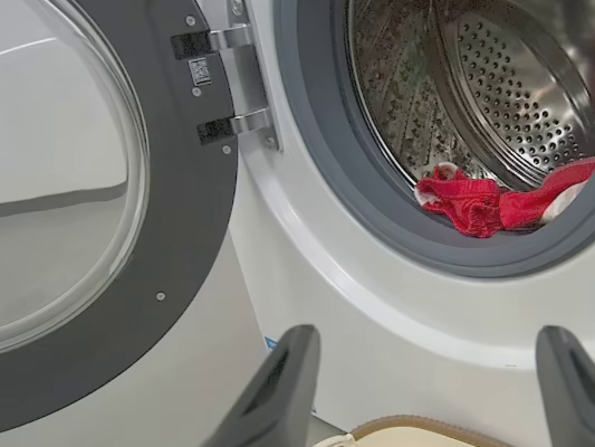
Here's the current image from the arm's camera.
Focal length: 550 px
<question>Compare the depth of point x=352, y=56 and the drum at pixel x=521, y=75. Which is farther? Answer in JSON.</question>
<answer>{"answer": "drum at pixel x=521, y=75"}</answer>
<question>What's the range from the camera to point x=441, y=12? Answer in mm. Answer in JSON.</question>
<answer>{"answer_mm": 776}</answer>
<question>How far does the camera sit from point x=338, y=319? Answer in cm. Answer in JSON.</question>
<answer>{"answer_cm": 57.8}</answer>
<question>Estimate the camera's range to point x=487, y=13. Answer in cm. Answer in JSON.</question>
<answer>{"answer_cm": 72.6}</answer>
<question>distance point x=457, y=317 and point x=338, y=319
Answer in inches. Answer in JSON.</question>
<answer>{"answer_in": 5.8}</answer>
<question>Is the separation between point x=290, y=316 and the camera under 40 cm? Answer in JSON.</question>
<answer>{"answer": false}</answer>
